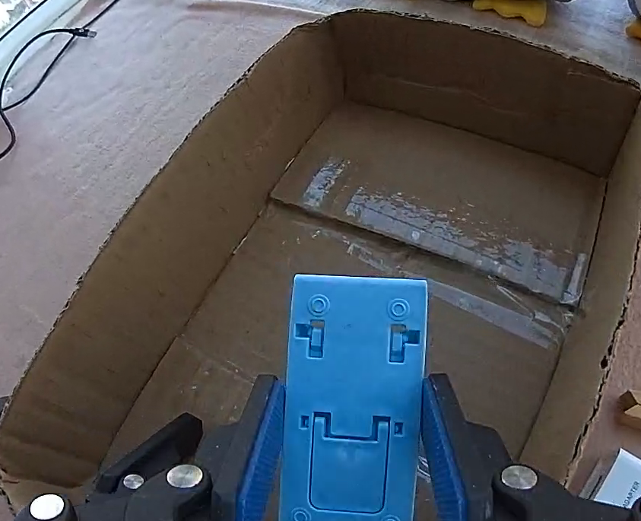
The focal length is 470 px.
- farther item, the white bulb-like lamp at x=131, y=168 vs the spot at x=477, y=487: Not visible
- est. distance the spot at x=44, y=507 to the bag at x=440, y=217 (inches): Can't see any bag
- depth of the open cardboard box at x=212, y=165 (inches): 7.8
- farther target (the spot at x=118, y=269, the spot at x=344, y=500): spot at x=118, y=269
- pixel of the flat blue plastic stand: x=356, y=347
- the spot at x=31, y=328 camera depth (inches): 9.3
